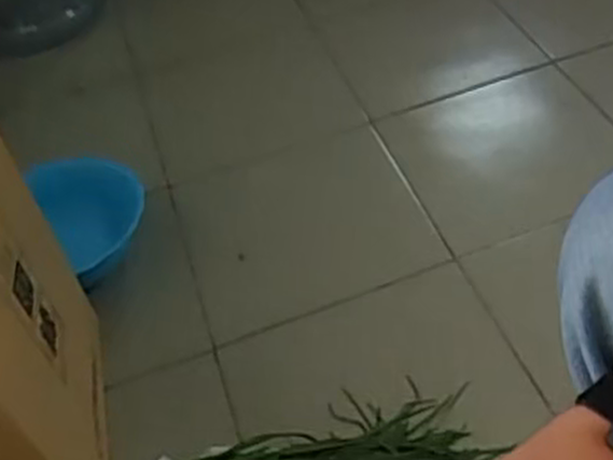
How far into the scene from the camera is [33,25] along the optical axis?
1572mm

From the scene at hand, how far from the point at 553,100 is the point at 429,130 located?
191 millimetres

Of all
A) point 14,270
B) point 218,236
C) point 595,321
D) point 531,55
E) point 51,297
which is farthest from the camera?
point 531,55

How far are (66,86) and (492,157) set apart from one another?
684mm

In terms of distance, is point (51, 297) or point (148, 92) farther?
point (148, 92)

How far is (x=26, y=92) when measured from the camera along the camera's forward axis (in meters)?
1.437

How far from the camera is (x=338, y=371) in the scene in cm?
94.3

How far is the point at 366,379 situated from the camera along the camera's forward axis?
94.3cm

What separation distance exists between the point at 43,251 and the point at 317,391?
320 millimetres

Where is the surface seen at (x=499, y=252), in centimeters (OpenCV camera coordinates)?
(22.2, 2.6, 96.6)

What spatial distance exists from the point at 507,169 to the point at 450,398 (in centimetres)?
45.1

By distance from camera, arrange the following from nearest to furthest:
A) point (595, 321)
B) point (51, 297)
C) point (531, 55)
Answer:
point (595, 321)
point (51, 297)
point (531, 55)

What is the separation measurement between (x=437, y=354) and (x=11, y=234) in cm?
45.6

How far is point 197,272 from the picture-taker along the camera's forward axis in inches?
44.09

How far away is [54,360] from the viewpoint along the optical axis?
842 mm

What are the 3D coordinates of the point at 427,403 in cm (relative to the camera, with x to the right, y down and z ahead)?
(12.7, 17.9, 89.2)

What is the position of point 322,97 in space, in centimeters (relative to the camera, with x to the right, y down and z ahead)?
(2.6, -19.7, 126.6)

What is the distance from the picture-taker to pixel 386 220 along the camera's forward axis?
1.194 m

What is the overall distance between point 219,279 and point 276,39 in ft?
1.357

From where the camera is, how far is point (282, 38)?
53.71 inches

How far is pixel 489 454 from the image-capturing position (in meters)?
0.838

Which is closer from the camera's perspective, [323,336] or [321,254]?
[323,336]
